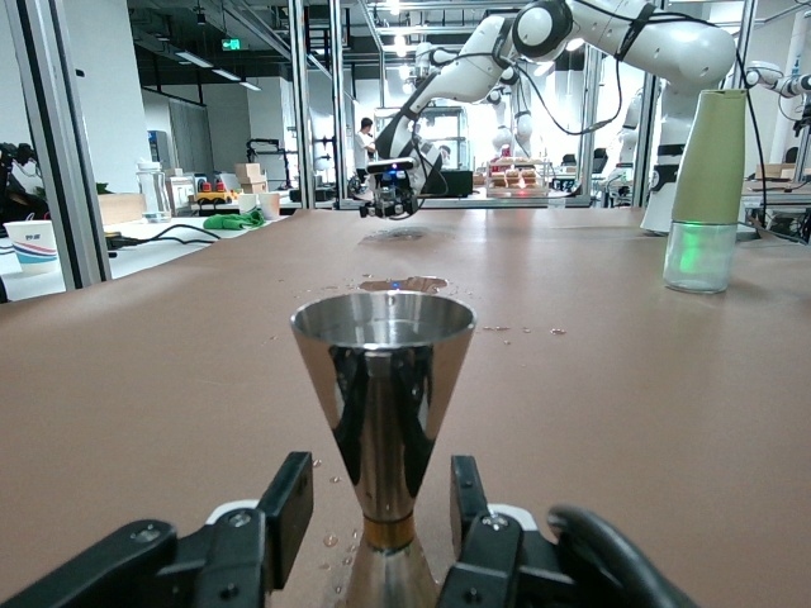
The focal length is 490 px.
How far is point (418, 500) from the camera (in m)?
0.234
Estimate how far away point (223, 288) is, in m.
0.661
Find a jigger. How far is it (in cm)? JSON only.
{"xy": [382, 351], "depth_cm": 10.5}
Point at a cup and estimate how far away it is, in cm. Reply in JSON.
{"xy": [32, 237], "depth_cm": 82.2}
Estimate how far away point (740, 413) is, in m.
0.310
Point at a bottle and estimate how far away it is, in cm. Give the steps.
Pixel: (702, 237)
Opposite edges: (694, 292), (724, 90)
Apparent size = √((724 - 694)² + (292 - 90)²) = 204 px
Physical size ≈ 23.0 cm
Depth = focal length × physical size / apparent size = 490 × 23.0 / 204 = 55.2 cm
